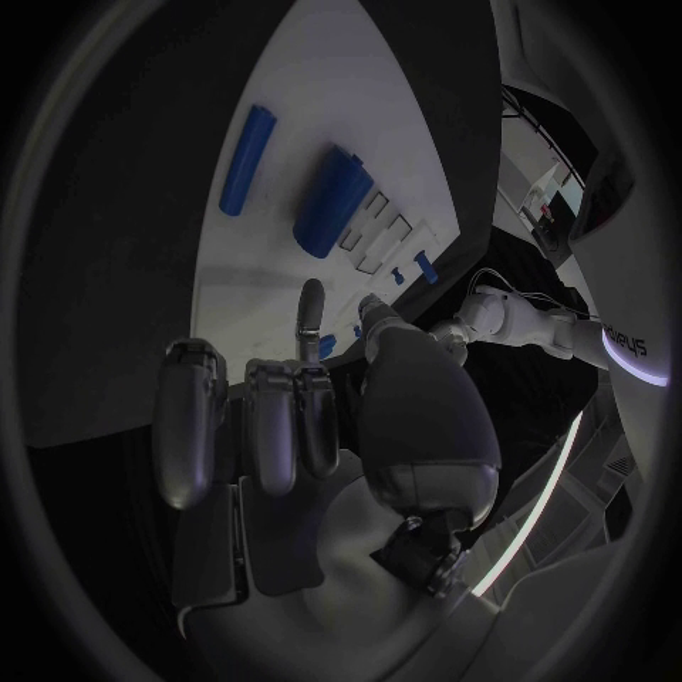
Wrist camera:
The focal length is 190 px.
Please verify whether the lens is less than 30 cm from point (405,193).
Yes.
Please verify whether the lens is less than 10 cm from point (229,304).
No.
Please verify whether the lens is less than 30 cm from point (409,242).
Yes.
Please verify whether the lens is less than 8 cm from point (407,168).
No.
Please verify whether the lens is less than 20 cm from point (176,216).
Yes.
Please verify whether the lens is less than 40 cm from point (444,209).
Yes.
